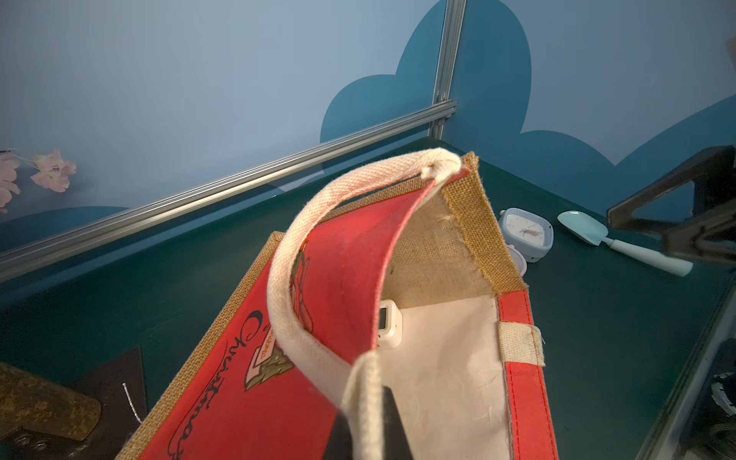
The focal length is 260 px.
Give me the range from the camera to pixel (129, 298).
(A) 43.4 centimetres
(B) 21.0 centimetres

A

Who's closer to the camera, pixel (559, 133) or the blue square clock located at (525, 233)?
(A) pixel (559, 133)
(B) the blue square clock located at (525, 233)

B

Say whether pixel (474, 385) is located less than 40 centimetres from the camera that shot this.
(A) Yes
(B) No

A

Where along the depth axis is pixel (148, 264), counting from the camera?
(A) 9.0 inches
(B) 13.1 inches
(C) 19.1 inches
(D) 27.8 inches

C

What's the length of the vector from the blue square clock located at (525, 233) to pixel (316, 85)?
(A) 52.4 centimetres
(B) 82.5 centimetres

A

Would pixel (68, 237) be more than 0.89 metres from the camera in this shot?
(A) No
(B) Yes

A

